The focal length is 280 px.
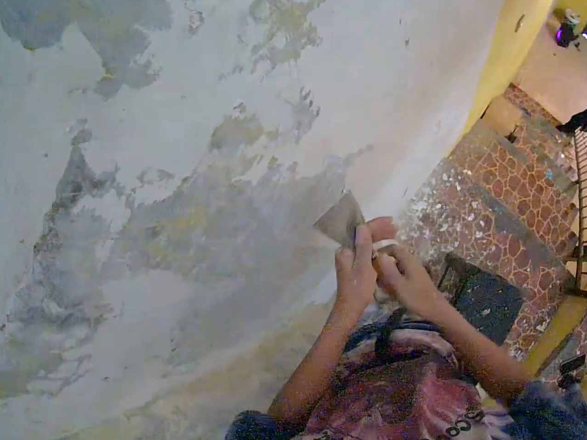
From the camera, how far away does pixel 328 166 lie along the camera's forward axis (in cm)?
37.1

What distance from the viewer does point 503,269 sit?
3.587 feet

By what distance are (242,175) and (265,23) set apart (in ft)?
0.439

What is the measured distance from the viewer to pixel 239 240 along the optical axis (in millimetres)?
327

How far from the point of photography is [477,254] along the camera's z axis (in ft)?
3.836

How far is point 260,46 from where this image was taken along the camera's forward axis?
6.14 inches

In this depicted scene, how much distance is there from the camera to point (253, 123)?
8.22 inches

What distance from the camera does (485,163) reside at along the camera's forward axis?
1384mm

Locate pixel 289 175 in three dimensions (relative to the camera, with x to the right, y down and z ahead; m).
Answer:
(-0.005, -0.049, 0.311)

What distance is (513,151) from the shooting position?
60.59 inches

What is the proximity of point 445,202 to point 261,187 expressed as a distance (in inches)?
49.48

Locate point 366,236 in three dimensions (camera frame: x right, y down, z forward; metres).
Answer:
(0.093, 0.021, 0.349)

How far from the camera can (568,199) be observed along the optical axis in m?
1.310

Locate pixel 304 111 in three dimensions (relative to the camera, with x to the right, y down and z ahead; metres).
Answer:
(0.008, -0.100, 0.247)
